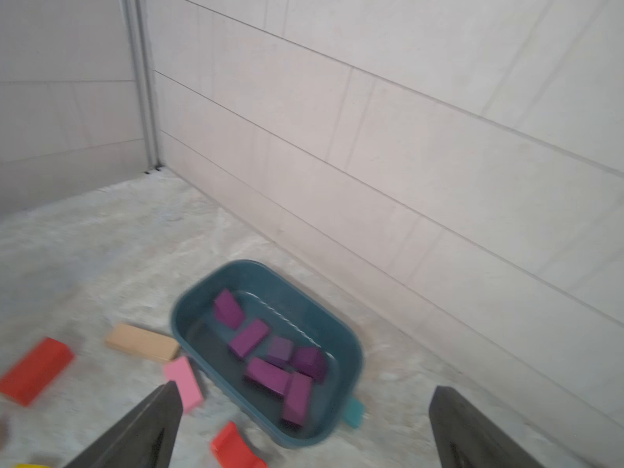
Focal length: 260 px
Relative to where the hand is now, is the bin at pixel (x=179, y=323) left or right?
left

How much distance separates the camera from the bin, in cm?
36.6 cm

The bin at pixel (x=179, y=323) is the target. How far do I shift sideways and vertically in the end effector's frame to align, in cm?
left: 17.7 cm, down: 16.8 cm

